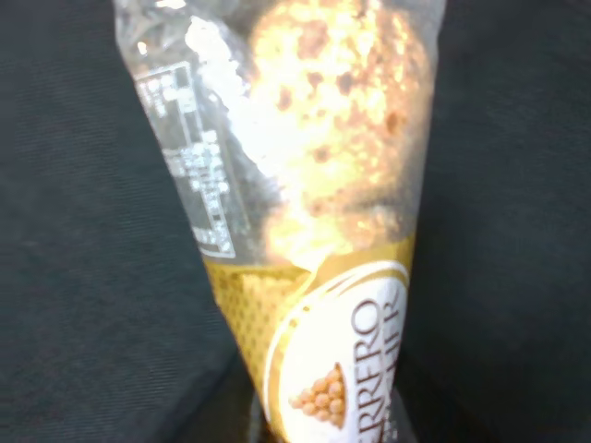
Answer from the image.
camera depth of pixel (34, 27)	26 centimetres
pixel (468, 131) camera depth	28 centimetres
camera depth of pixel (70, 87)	26 centimetres
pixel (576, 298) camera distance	30 centimetres
